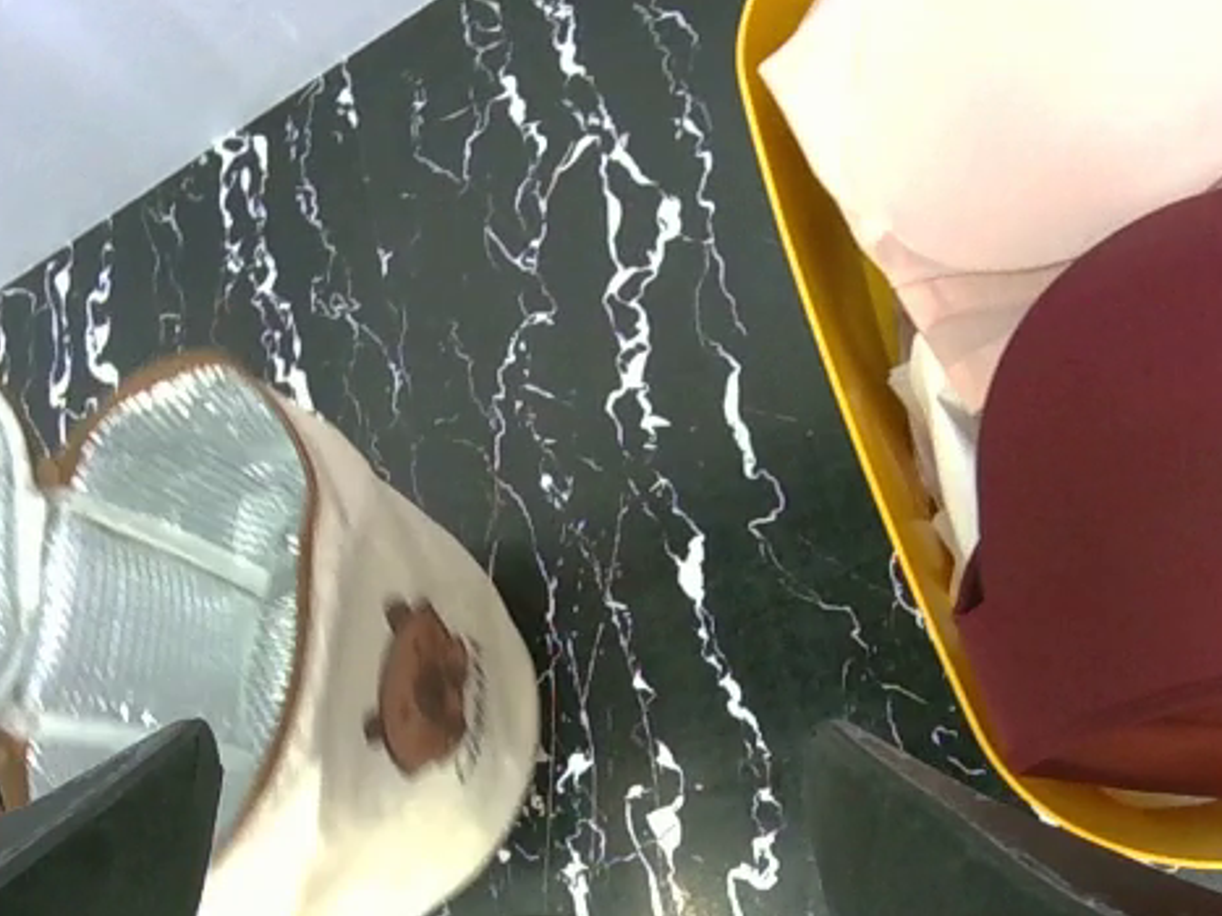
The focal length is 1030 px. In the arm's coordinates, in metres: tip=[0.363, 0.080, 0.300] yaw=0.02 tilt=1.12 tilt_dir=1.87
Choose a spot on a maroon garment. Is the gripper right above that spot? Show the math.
Maroon garment: pixel (1160, 490)
Going straight down, the gripper lands at: (888, 768)
Gap right in the picture ≈ 0.092 m
Gap up in the picture ≈ 0.058 m
Picture right, in the arm's axes = (cos(yaw), sin(yaw)) = (cos(0.02), sin(0.02)) = (1.000, 0.020)
Picture up, in the arm's axes = (-sin(yaw), cos(yaw)) = (-0.020, 1.000)
Move = gap right * picture right + gap up * picture up = 0.092 * (1.000, 0.020) + 0.058 * (-0.020, 1.000) = (0.091, 0.060) m
Goal = tip + move = (0.363, 0.080) + (0.091, 0.060) = (0.454, 0.140) m
Length of the move = sqrt(0.091^2 + 0.060^2) = 0.109 m
Lined up (within 0.02 m)? 0.109 >= 0.02, so no
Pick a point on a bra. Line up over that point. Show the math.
Bra: pixel (1029, 98)
Going straight down, the gripper lands at: (888, 768)
Gap right in the picture ≈ 0.075 m
Gap up in the picture ≈ 0.178 m
Picture right, in the arm's axes = (cos(yaw), sin(yaw)) = (cos(0.02), sin(0.02)) = (1.000, 0.020)
Picture up, in the arm's axes = (-sin(yaw), cos(yaw)) = (-0.020, 1.000)
Move = gap right * picture right + gap up * picture up = 0.075 * (1.000, 0.020) + 0.178 * (-0.020, 1.000) = (0.071, 0.179) m
Goal = tip + move = (0.363, 0.080) + (0.071, 0.179) = (0.434, 0.259) m
Length of the move = sqrt(0.071^2 + 0.179^2) = 0.193 m
Already lined up (within 0.02 m)? 0.193 >= 0.02, so no
